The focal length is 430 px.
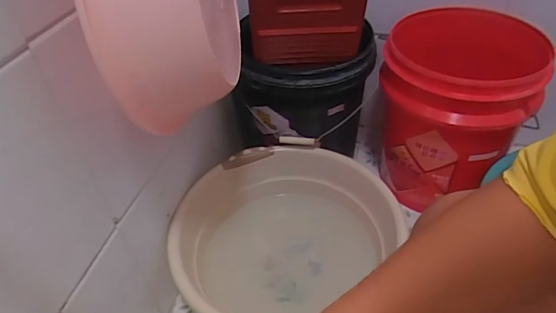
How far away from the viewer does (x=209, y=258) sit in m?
0.881

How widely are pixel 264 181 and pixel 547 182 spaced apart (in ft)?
2.294

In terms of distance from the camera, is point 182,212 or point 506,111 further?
point 182,212

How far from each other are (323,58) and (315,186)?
294mm

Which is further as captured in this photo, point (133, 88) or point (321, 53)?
point (321, 53)

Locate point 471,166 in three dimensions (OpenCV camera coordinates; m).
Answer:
(0.397, 0.020, 0.871)

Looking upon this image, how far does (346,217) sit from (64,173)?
1.873ft

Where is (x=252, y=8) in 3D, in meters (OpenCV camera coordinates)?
(-0.045, -0.259, 0.739)

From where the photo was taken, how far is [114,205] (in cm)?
64.9

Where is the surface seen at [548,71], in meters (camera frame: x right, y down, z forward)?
(0.485, -0.152, 0.756)

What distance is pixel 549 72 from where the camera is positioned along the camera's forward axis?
759 millimetres

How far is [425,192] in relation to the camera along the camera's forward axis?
960 mm

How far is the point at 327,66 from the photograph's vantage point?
82.4 cm

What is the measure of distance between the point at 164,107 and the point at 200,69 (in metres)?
0.068

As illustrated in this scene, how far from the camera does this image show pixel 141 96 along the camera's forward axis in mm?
477

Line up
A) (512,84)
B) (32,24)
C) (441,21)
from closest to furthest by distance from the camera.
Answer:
(32,24), (512,84), (441,21)

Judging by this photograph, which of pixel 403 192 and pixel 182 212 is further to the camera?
pixel 403 192

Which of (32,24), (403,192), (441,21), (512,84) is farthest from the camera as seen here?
(403,192)

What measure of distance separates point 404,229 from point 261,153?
339 mm

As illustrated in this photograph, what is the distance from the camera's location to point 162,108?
0.514 metres

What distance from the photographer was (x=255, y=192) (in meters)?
0.949

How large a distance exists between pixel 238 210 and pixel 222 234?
6.3 cm

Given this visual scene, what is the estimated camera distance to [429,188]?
946mm
